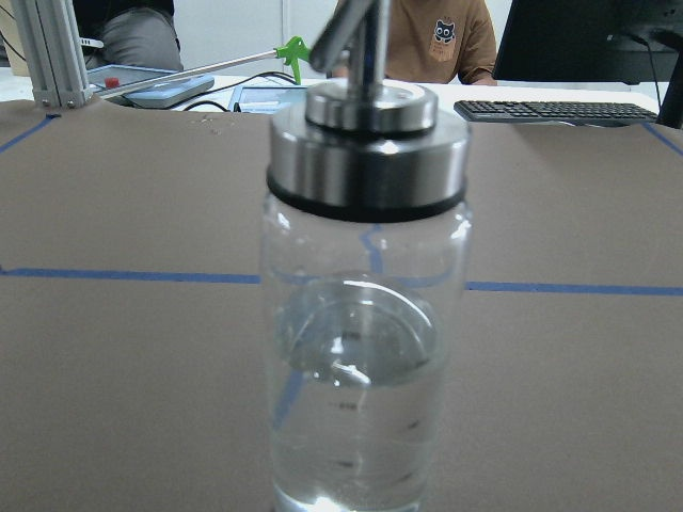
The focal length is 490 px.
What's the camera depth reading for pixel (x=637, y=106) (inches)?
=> Approx. 43.2 inches
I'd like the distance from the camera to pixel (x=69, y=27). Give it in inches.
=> Approx. 23.7 inches
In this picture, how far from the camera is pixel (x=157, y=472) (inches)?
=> Approx. 8.7 inches
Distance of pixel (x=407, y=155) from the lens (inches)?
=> Approx. 4.7 inches
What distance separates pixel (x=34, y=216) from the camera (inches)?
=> Approx. 16.3 inches
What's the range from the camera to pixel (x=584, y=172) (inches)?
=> Approx. 21.9 inches
